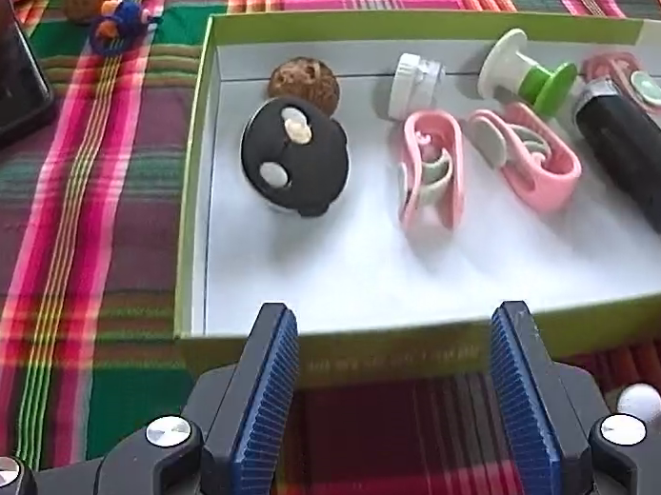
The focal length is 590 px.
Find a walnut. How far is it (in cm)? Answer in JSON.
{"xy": [300, 77], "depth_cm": 22.1}
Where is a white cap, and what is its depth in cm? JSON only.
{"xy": [417, 85], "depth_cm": 22.8}
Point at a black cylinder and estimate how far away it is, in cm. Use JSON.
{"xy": [641, 161], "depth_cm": 21.2}
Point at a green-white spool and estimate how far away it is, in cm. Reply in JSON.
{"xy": [527, 80], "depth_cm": 23.8}
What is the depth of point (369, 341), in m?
0.144
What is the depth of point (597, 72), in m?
0.270
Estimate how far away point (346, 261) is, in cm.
19.6
